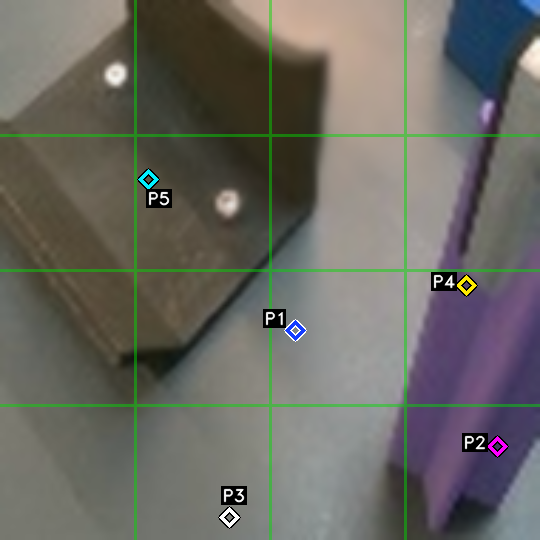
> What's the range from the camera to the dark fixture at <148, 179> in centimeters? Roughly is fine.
34 centimeters
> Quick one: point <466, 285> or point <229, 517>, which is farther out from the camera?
point <229, 517>
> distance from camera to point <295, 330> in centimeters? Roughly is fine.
32 centimeters
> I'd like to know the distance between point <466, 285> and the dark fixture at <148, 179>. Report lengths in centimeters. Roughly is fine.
17 centimeters
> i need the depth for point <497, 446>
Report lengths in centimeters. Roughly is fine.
26 centimeters
